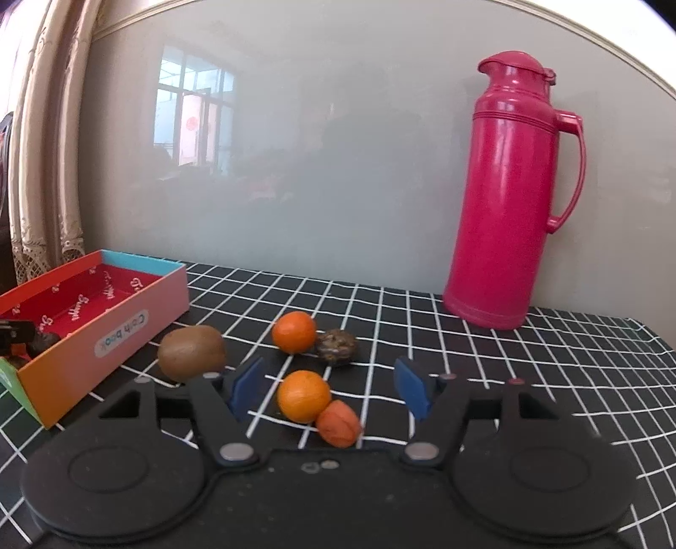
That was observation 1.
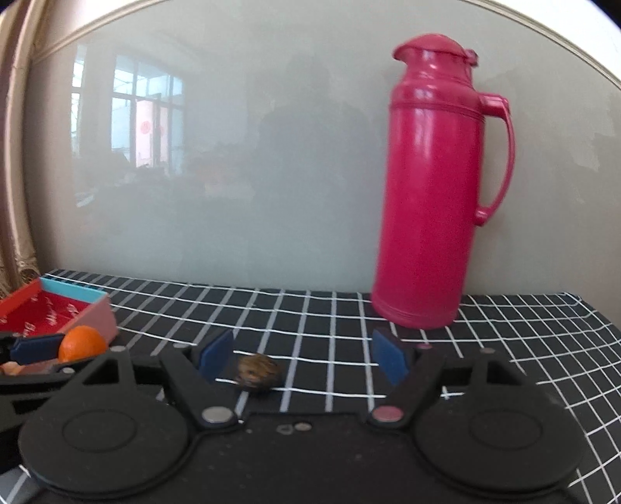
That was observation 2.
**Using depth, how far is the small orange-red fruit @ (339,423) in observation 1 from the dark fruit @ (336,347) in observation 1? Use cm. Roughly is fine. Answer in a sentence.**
The dark fruit @ (336,347) in observation 1 lies at a distance from the small orange-red fruit @ (339,423) in observation 1 of about 10 centimeters.

